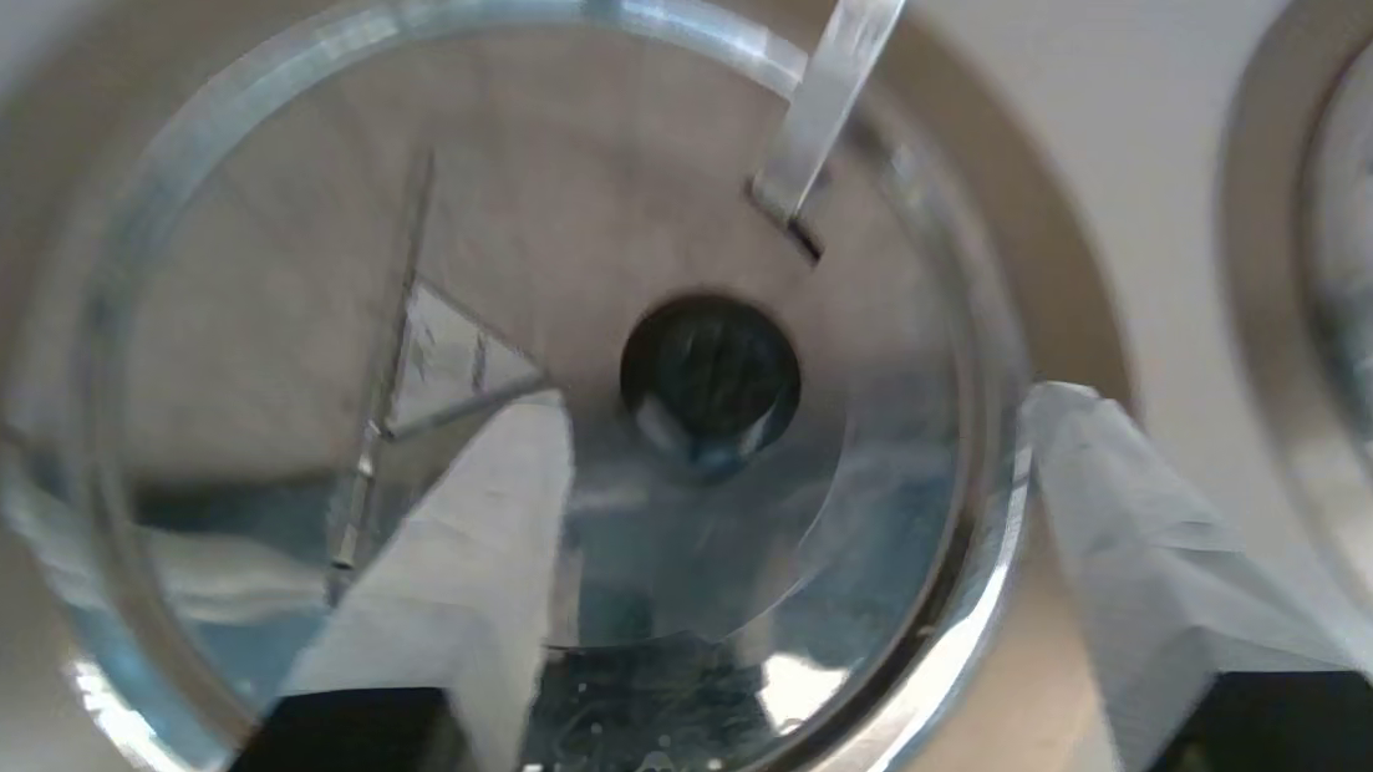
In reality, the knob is 1.7 inches wide.
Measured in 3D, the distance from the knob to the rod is 3.3 inches.
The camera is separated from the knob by 7.7 inches.
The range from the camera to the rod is 8.6 inches.
